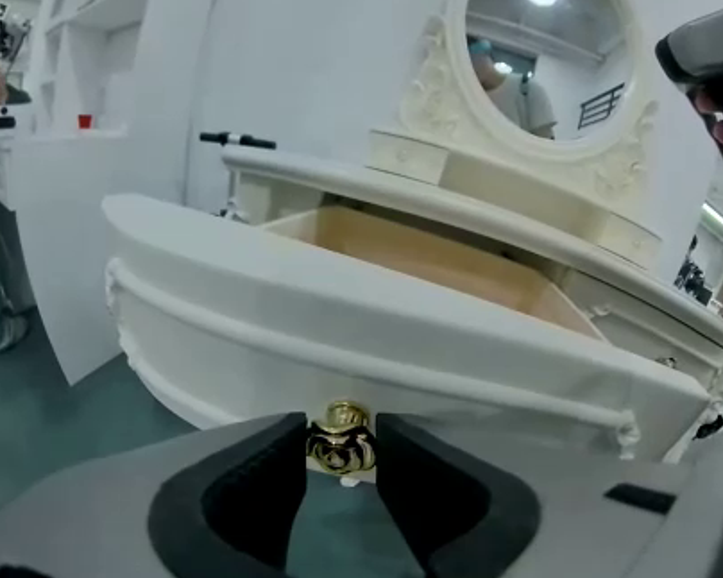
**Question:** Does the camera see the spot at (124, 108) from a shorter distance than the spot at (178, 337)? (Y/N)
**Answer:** N.

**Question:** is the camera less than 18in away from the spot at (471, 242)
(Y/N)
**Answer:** Y.

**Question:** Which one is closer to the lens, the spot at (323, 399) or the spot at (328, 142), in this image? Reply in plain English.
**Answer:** The spot at (323, 399) is nearer the lens.

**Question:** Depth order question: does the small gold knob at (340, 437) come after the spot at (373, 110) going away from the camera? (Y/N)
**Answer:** N.

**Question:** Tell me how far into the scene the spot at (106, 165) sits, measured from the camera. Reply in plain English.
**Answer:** Maybe 20.8in.

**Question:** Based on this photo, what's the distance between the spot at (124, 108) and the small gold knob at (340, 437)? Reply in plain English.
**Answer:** Just about 40.6in.

